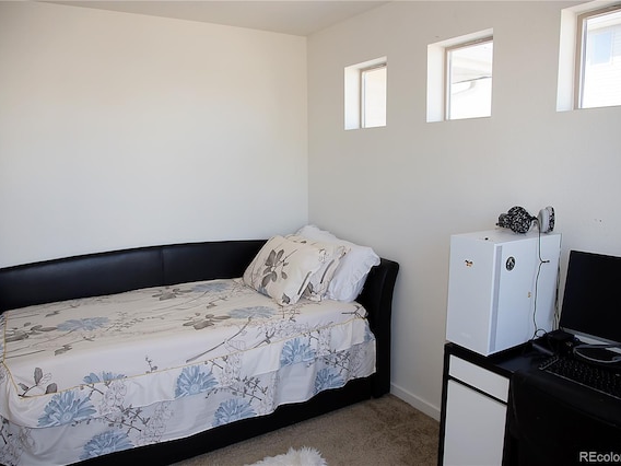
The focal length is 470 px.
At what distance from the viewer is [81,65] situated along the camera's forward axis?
112 inches

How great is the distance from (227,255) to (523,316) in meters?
2.07

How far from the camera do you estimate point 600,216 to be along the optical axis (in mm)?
1936

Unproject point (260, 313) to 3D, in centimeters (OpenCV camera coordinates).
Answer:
(-27, 44, 257)

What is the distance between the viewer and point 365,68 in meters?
3.27

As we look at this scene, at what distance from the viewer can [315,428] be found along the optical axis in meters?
2.62

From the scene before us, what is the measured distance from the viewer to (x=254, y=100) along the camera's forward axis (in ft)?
11.4

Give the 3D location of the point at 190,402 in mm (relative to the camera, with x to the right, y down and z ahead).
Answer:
(-573, 808, 2236)

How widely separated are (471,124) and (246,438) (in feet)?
6.59

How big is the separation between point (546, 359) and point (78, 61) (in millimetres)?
2959

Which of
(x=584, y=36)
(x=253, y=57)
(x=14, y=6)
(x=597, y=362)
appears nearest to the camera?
(x=597, y=362)

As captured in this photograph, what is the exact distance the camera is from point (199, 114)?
3.28 metres

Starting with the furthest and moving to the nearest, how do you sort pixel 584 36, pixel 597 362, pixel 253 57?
pixel 253 57
pixel 584 36
pixel 597 362

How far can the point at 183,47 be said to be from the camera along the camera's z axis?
10.4 ft

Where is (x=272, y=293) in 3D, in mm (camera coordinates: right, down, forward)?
(-226, 363, 2804)

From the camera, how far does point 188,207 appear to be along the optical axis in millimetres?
3301

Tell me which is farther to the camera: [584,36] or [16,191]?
[16,191]

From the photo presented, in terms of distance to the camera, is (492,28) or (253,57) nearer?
(492,28)

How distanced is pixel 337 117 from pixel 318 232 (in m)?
0.84

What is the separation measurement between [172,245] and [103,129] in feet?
2.84

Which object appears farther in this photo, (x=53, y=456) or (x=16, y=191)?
(x=16, y=191)

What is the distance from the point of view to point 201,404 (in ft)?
7.43

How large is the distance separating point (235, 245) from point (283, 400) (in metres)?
1.28
